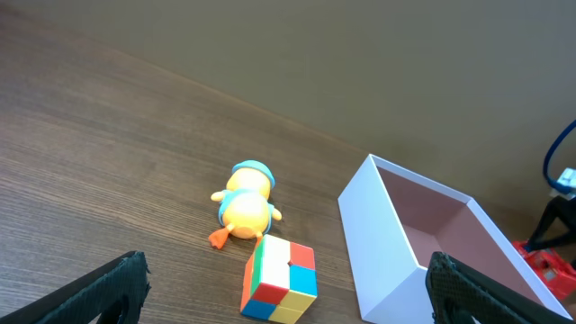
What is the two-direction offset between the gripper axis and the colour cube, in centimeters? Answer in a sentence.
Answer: Move the gripper 0.5 cm to the left and 11.8 cm down.
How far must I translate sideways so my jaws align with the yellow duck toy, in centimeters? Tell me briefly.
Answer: Just about 4.1 cm to the left.
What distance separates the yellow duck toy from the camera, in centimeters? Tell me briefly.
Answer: 29.0 cm or so.
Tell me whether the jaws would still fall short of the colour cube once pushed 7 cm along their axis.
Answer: yep
